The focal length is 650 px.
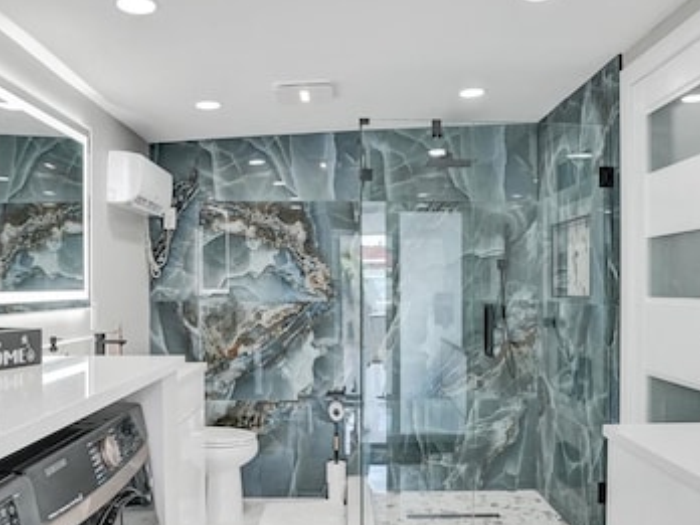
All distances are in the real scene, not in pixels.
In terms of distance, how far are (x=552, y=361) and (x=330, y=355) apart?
4.80 ft

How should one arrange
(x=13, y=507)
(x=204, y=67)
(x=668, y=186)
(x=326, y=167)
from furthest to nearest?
(x=326, y=167) > (x=204, y=67) > (x=668, y=186) > (x=13, y=507)

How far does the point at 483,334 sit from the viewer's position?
3.11m

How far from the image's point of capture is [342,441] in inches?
159

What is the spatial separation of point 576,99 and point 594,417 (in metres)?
1.54

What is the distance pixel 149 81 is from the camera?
302 cm

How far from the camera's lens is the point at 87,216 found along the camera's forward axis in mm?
3272

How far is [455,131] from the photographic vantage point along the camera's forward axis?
315 cm

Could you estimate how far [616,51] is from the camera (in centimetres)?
264

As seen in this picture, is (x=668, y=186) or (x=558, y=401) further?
(x=558, y=401)

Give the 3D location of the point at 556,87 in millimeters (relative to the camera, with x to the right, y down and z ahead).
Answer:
(995, -841, 3105)

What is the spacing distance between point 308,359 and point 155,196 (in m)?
1.34

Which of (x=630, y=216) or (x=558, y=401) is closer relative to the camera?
(x=630, y=216)

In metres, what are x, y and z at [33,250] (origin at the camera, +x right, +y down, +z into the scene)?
(-1.28, -0.05, 2.69)

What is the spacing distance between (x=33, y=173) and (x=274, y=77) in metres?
1.10

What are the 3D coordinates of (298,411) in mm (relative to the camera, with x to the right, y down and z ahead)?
(-318, 936, 4080)

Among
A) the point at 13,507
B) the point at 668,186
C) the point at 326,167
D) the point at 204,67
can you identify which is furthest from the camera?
the point at 326,167

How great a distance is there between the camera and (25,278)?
2.61 metres

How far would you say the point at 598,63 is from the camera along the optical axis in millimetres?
2779

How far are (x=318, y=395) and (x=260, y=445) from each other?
1.56 ft

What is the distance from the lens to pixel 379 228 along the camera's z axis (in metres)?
3.20

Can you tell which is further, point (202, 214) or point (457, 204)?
point (202, 214)

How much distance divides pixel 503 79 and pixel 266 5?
1.24 meters
